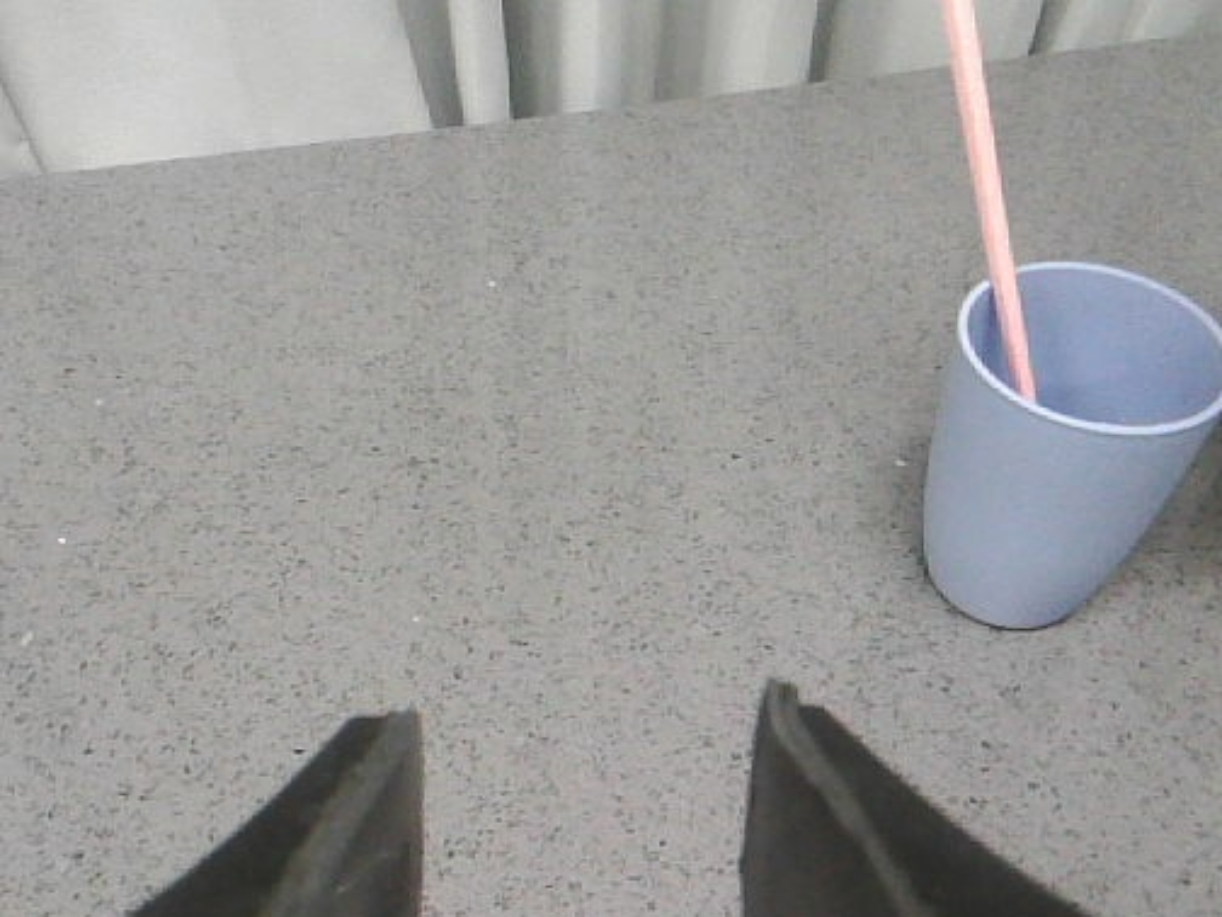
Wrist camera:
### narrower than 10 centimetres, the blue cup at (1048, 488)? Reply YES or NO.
YES

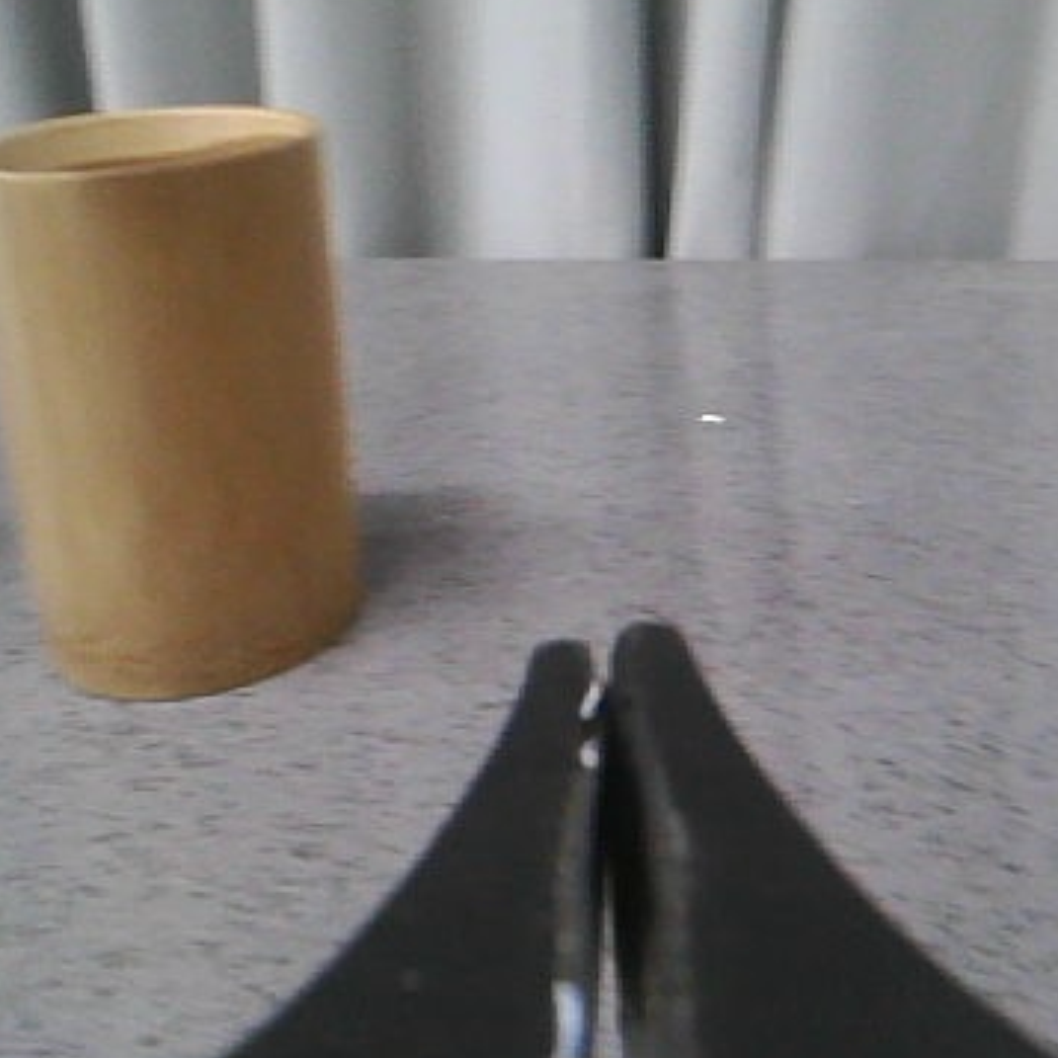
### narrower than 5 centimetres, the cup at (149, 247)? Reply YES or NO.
NO

